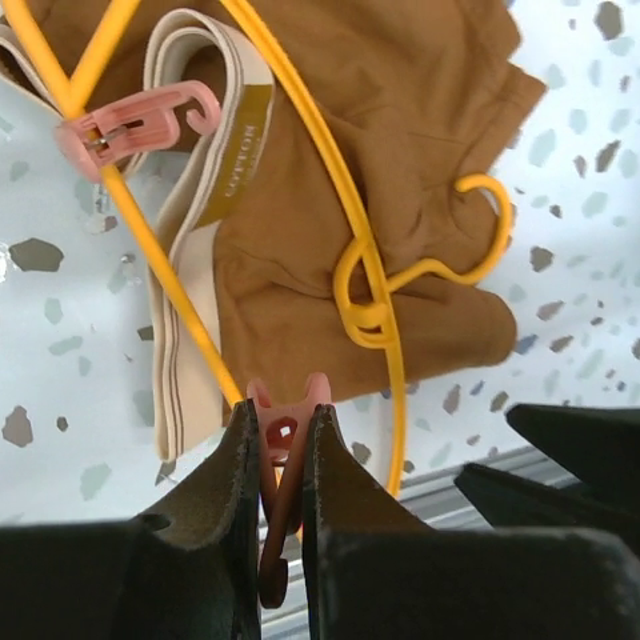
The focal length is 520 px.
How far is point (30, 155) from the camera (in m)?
0.19
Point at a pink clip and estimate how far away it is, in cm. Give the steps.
Location: (138, 123)
Opposite edges: (66, 158), (212, 95)
Size in pixels = √((212 − 66)² + (158 − 95)²) = 159 px
Real size ≈ 4.8 cm
Depth = focal length × real size ÷ size in pixels = 520 × 4.8 ÷ 159 = 15.7 cm
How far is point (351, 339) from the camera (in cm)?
27.0
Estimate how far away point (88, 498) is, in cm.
25.7
